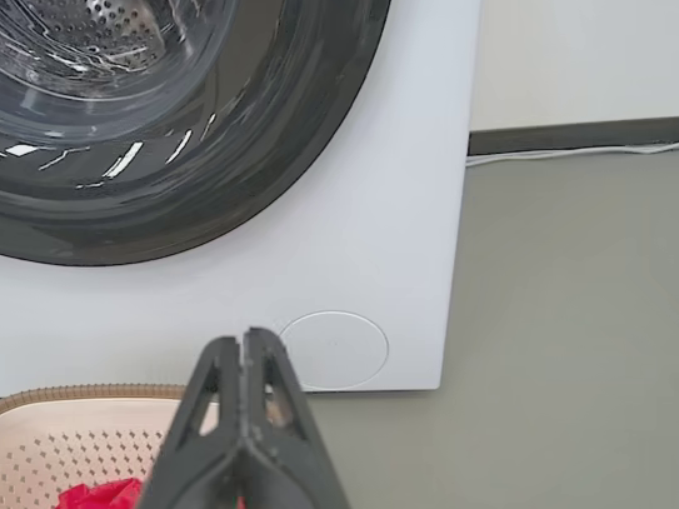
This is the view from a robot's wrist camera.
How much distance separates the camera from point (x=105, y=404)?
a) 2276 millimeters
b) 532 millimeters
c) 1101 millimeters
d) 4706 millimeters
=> b)
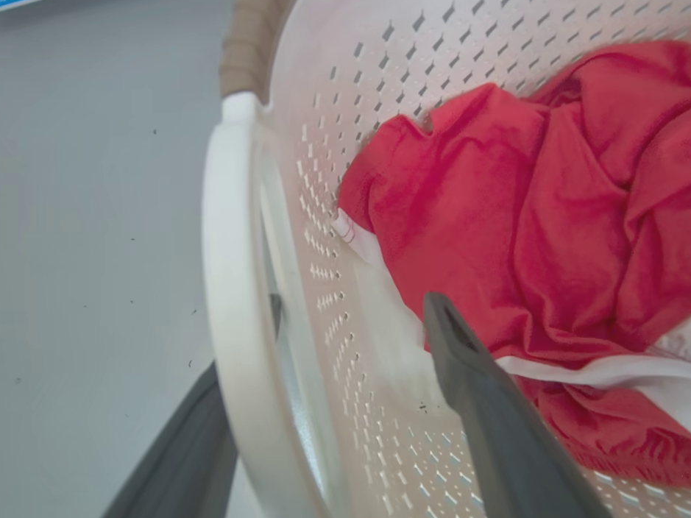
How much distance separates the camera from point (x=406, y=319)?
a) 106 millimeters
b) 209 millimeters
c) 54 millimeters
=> b)
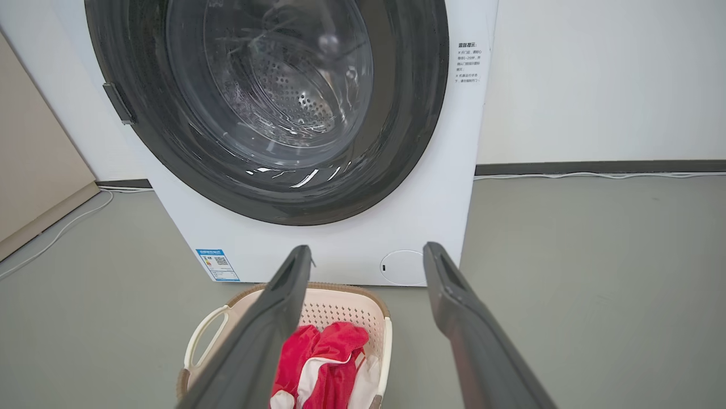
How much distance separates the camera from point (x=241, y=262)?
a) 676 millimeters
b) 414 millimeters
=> a)
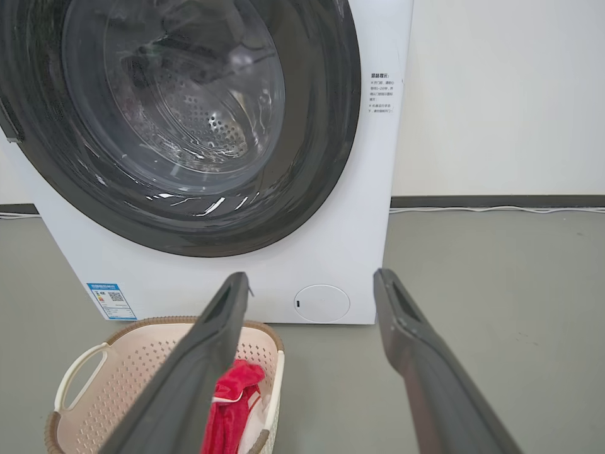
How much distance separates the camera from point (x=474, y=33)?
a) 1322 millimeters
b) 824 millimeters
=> b)
